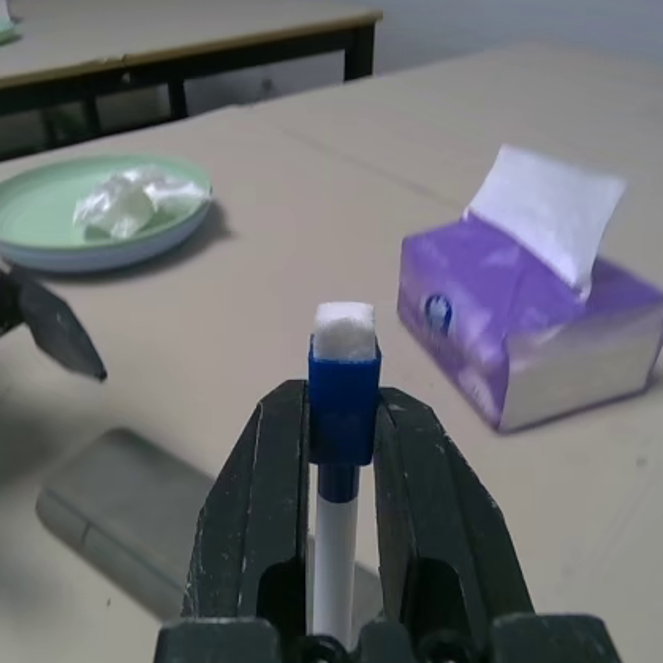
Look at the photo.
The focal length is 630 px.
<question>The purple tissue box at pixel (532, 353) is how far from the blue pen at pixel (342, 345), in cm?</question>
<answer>Roughly 22.5 centimetres.</answer>
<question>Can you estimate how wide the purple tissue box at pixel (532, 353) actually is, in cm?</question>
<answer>Roughly 8.9 centimetres.</answer>
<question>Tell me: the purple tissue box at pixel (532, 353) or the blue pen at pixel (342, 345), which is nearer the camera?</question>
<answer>The blue pen.</answer>
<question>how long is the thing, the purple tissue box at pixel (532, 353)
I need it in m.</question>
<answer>Roughly 0.149 metres.</answer>
